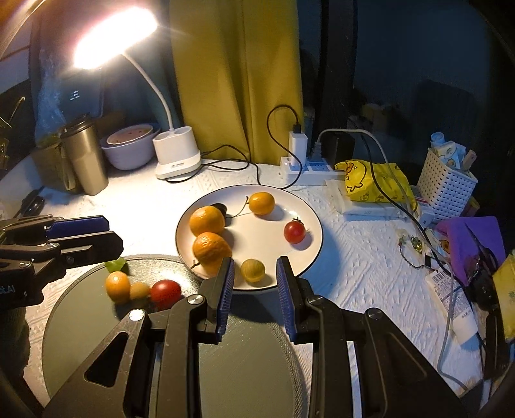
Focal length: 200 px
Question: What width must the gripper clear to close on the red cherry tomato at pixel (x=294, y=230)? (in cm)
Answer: About 2.6 cm across.

